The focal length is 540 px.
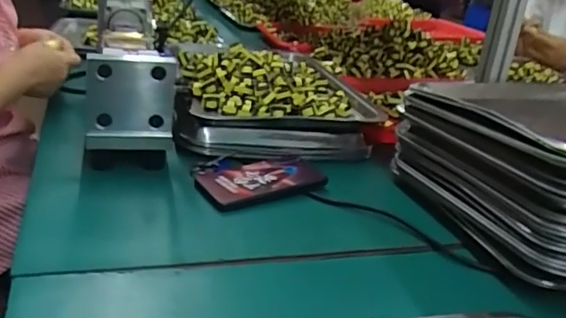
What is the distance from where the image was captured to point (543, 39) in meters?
1.34

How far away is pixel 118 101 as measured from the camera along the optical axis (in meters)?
0.62

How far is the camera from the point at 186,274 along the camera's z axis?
0.49m

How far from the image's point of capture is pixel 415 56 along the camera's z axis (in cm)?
118.7

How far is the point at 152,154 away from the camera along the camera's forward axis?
66.4 centimetres

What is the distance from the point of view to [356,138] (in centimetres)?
80.1

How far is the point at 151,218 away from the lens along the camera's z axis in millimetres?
642

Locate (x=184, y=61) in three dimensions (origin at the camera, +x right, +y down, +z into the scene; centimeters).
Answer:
(-18.7, -18.6, 100.2)

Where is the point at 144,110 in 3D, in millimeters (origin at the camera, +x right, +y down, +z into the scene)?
(-166, -58, 634)

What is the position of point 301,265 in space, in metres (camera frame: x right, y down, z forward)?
(0.018, 0.105, 0.538)

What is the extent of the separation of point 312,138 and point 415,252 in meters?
0.25

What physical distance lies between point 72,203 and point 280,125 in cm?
30.4

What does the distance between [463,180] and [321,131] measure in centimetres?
23.0

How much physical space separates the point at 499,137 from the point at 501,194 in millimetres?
65

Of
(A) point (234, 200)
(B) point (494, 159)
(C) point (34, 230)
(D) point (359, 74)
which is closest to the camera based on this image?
(C) point (34, 230)

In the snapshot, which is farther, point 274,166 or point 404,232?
point 274,166

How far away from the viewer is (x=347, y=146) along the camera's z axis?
31.21 inches

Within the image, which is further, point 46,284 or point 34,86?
point 34,86

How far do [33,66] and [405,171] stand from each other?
554mm

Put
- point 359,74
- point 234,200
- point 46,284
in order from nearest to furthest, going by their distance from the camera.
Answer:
point 46,284 → point 234,200 → point 359,74

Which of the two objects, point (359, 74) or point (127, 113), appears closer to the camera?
point (127, 113)

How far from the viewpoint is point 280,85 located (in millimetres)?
815

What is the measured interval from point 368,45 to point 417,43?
10.7 centimetres
